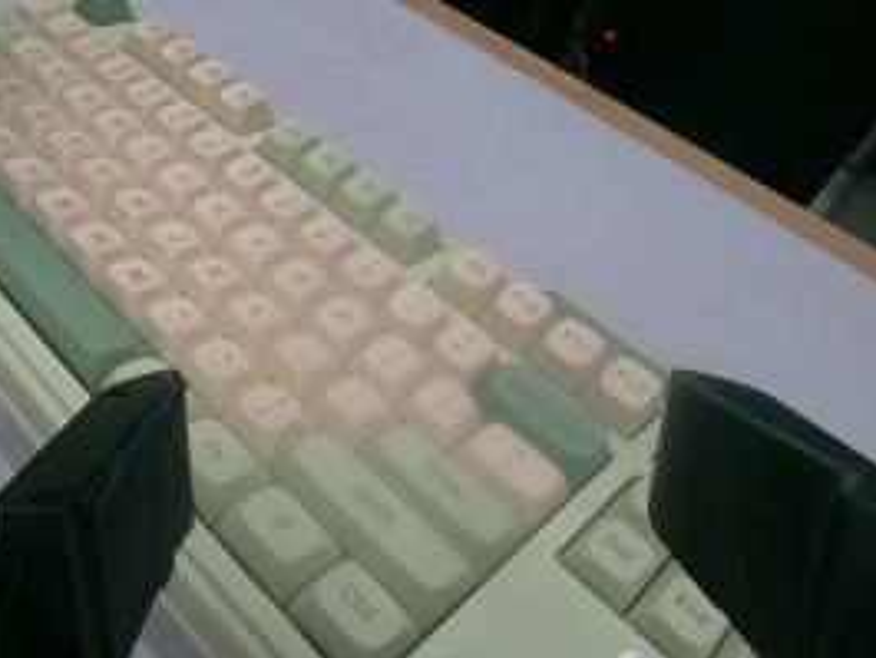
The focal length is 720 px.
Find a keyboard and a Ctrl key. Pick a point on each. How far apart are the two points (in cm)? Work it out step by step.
Keyboard: at (441, 610), depth ≈ 15.0 cm
Ctrl key: at (348, 619), depth ≈ 14.1 cm
Gap in the image plane ≈ 1.9 cm
Depth gap = 15.0 - 14.1 = 0.9 cm
Straight-line distance = √(gap in the image plane² + depth gap²) = √(1.9² + 0.9²) = 2.1 cm
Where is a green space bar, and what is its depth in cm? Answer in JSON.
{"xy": [61, 305], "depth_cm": 18.2}
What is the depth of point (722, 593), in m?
0.086
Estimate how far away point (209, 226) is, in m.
0.217
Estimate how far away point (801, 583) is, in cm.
7.3
